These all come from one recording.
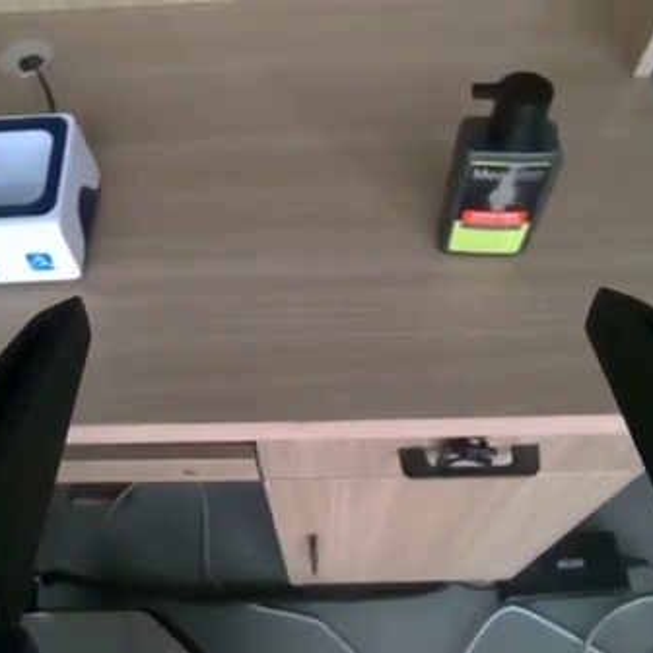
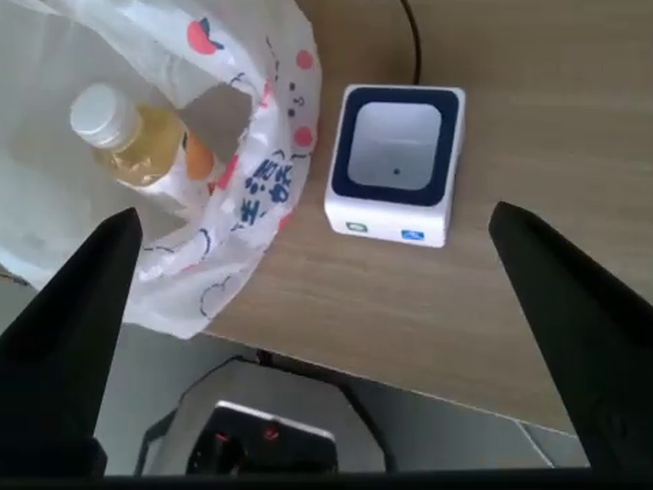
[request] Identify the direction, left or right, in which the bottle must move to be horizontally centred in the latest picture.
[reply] right
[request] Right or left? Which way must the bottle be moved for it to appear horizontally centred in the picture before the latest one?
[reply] left
